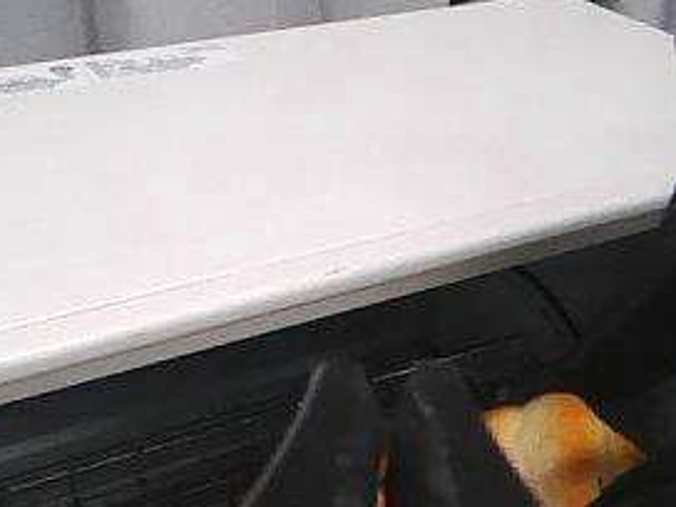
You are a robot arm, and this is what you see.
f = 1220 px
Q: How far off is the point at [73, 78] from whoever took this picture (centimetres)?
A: approx. 45.0 centimetres
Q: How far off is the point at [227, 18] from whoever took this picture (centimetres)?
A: approx. 67.3 centimetres
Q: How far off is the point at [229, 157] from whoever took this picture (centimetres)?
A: approx. 38.6 centimetres
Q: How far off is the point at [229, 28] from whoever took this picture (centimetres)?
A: approx. 67.6 centimetres
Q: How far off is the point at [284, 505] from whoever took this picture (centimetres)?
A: approx. 8.7 centimetres
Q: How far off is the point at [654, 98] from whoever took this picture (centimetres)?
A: approx. 44.3 centimetres
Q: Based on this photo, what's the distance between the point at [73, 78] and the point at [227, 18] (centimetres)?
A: approx. 23.5 centimetres
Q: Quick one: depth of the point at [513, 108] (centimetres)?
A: approx. 43.2 centimetres
